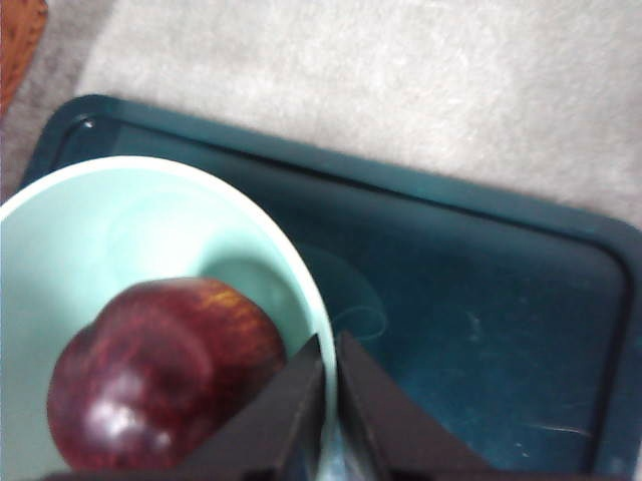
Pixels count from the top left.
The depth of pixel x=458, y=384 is 16.0cm.
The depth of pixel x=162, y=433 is 10.6cm.
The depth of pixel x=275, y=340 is 14.0cm.
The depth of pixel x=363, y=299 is 17.2cm.
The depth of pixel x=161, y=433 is 10.6cm.
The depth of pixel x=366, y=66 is 19.1cm.
